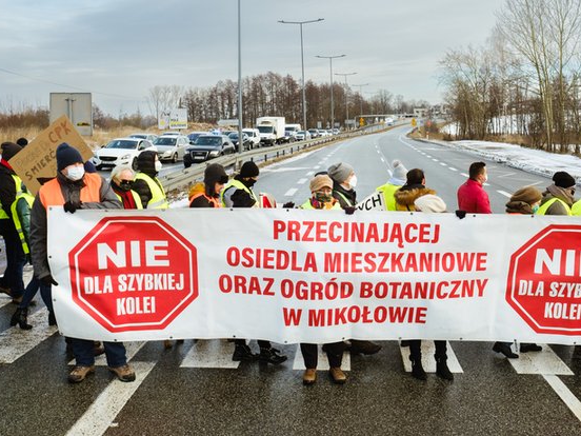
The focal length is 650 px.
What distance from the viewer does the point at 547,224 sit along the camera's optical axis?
17.1ft

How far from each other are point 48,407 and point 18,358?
1313 mm

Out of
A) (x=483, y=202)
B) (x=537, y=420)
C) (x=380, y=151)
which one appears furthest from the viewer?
(x=380, y=151)

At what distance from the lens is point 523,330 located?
5.31 m

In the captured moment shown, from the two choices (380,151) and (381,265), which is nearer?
(381,265)

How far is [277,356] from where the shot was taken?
5.94m

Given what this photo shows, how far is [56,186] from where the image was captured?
5.64m

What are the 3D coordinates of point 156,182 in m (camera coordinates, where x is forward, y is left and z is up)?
(7.01, 1.41, 0.37)

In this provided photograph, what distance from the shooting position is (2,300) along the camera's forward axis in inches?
324

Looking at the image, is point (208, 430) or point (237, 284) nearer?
point (208, 430)

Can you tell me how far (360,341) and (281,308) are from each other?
1105 mm

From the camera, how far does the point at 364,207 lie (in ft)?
22.2

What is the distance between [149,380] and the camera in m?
5.50

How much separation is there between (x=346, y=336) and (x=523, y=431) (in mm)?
1614

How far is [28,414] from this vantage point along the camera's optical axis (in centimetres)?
488

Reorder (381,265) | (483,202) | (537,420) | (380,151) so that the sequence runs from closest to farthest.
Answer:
(537,420) < (381,265) < (483,202) < (380,151)

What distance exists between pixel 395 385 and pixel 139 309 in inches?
87.4

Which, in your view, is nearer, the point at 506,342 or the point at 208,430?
the point at 208,430

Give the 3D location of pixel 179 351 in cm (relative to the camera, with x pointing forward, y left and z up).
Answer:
(626, 105, -126)

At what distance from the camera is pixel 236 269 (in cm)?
550

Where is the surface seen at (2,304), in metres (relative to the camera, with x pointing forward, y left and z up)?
(8.03, 3.40, -1.03)

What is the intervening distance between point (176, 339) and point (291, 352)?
108 centimetres

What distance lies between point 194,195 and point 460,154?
135 feet
